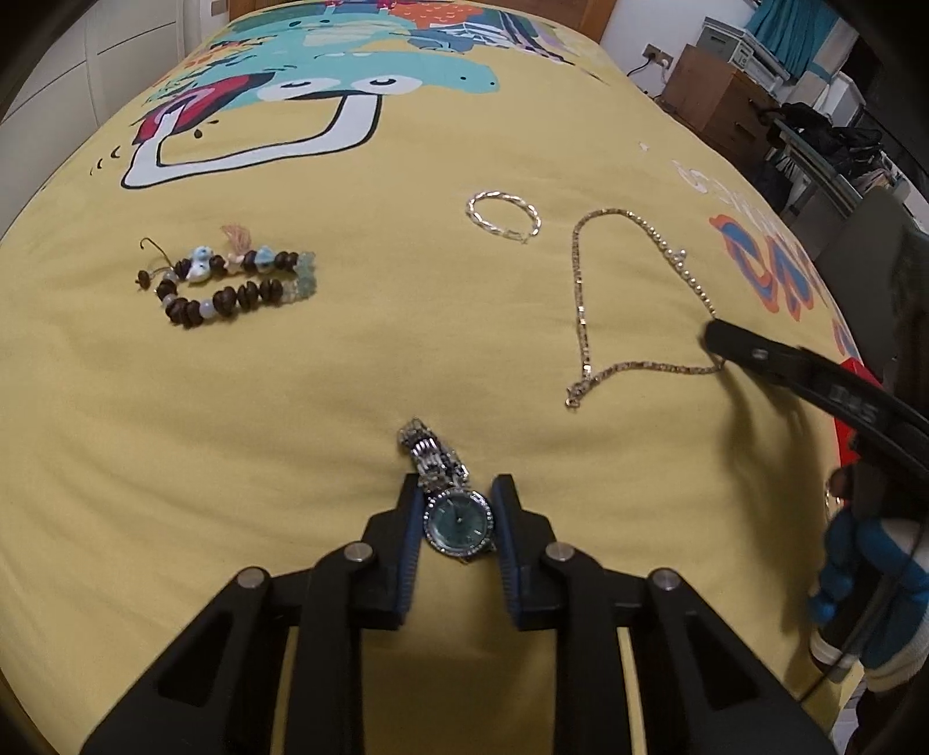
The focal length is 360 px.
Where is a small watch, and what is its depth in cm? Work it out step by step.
Pixel: (459, 517)
Edges: (432, 433), (468, 558)
Size in pixels = sqrt((468 - 432)^2 + (558 - 433)^2) = 130 px
Actual size: about 4.2 cm
Distance from the camera = focal length * actual size / size in pixels = 360 * 4.2 / 130 = 11.6 cm
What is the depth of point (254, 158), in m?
0.166
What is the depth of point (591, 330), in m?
0.146
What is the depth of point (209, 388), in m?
0.108
